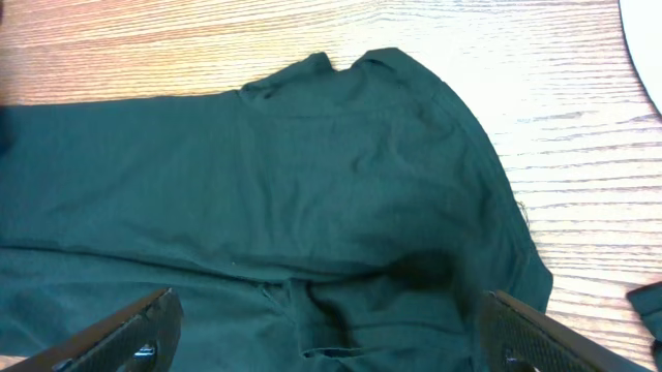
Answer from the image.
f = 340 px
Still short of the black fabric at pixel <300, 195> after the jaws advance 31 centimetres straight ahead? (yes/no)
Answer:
no
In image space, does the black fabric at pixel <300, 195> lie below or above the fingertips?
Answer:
above
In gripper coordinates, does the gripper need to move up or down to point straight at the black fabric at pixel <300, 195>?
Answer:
down
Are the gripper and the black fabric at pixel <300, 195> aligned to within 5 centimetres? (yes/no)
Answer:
no
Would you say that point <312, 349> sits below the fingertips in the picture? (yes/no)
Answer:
yes
